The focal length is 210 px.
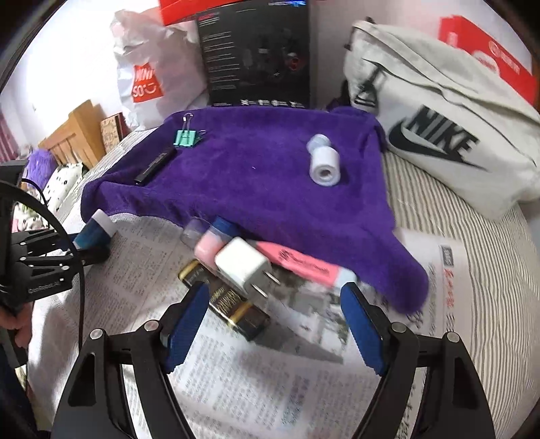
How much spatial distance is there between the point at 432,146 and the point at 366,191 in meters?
0.129

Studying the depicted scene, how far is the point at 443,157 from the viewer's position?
0.590 ft

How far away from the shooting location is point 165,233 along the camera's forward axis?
18.7 centimetres

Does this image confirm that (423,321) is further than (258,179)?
No

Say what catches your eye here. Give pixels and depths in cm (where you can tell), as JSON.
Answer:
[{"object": "Nike bag", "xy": [439, 135], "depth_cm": 16.8}, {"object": "striped bed", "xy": [479, 270]}]

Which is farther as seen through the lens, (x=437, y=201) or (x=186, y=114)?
(x=186, y=114)

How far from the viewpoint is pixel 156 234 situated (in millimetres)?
187

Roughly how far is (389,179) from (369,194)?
85mm

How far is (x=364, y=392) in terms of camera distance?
0.094 metres

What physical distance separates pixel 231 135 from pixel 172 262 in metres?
0.209

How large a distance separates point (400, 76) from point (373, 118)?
75 millimetres

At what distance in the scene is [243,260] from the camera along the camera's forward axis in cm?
13.5

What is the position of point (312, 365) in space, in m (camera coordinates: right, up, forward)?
(0.025, -0.088, 0.112)

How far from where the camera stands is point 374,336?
0.069 m

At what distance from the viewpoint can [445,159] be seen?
0.586 ft

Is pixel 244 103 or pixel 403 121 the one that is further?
pixel 244 103

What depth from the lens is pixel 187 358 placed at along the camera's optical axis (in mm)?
115

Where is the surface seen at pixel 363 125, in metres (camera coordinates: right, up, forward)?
(0.116, 0.136, 0.228)
